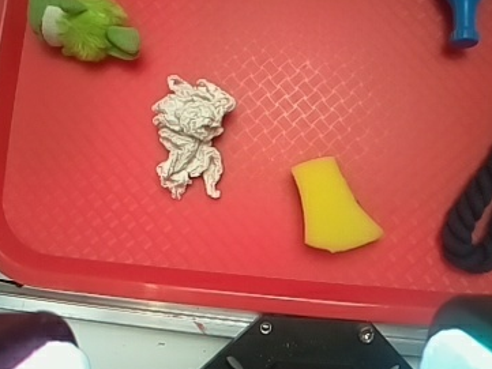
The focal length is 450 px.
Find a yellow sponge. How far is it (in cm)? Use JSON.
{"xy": [331, 207], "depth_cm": 25.4}
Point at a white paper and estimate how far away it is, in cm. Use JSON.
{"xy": [190, 135], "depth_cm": 26.7}
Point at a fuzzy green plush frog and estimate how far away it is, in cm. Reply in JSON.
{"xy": [83, 25], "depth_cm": 26.1}
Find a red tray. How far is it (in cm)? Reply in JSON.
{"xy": [277, 252], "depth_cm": 28.2}
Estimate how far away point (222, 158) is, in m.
0.287
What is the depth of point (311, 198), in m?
0.258
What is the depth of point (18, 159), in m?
0.290
